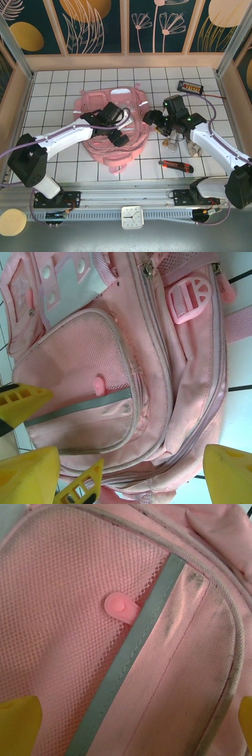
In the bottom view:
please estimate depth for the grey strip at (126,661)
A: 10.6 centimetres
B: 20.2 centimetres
A
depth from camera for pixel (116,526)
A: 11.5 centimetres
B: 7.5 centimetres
A
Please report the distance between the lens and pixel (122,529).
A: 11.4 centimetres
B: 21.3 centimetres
A
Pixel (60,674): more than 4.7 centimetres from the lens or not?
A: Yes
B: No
A
